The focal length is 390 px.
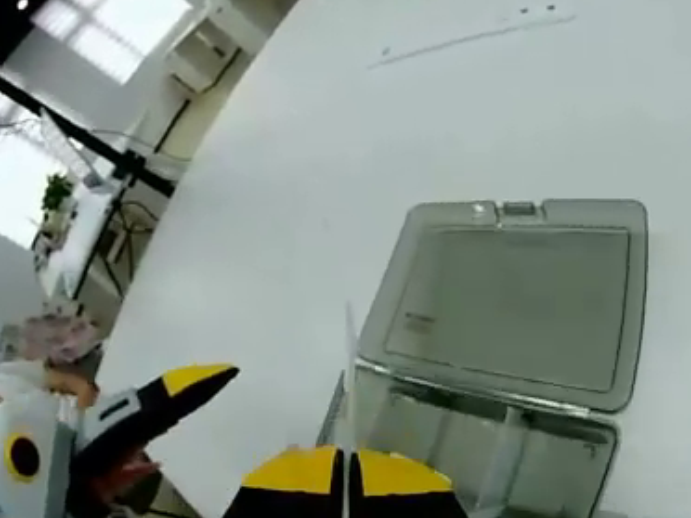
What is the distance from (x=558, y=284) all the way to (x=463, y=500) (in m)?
0.135

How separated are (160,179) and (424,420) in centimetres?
91.1

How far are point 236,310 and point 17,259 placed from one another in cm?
449.6

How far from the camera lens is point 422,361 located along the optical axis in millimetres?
218

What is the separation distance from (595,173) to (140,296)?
687mm

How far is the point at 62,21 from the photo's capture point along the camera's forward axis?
3.123 metres

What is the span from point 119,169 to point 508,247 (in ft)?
3.046

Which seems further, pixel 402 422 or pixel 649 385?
pixel 402 422

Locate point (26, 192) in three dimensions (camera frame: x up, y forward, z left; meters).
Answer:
(0.778, 3.246, 3.502)

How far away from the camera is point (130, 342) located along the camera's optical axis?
1.899 ft

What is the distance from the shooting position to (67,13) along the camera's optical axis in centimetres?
313.5

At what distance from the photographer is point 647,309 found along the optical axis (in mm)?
173

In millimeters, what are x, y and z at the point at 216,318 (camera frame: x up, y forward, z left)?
(-68, 435, 150)

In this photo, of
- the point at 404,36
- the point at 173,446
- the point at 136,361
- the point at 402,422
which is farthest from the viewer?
the point at 136,361

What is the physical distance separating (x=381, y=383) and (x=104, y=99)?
4.844m

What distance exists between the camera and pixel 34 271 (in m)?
3.372

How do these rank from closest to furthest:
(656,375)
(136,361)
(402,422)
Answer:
(656,375) → (402,422) → (136,361)

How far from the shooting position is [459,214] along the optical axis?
253 mm

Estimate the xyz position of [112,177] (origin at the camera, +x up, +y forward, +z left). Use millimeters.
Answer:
(213, 864, 593)

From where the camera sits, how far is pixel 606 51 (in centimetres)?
25.8

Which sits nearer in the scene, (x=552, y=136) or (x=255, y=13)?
(x=552, y=136)

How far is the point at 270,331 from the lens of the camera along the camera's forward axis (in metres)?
0.364

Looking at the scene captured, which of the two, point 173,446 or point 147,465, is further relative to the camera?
point 173,446
